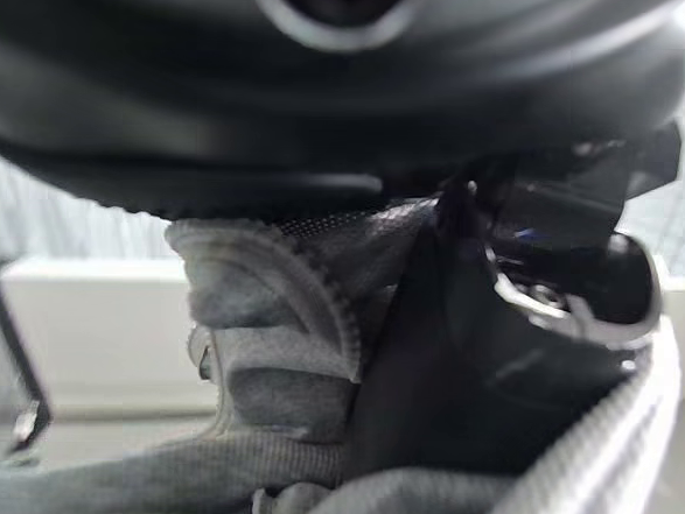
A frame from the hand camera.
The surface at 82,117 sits 5 centimetres from the camera.
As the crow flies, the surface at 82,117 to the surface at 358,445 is 8 centimetres.
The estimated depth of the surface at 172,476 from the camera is 8 centimetres.
